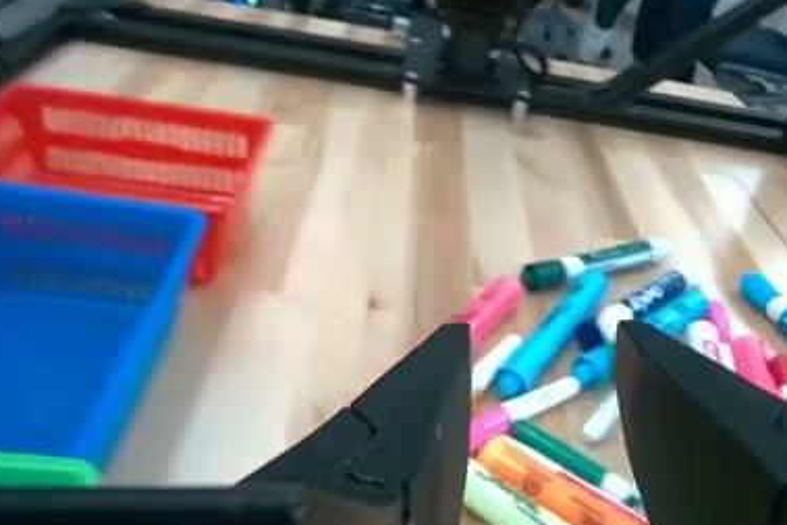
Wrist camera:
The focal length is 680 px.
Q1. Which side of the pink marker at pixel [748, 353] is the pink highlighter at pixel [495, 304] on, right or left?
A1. left

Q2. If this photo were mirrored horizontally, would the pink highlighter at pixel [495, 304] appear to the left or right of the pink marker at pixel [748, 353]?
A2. right

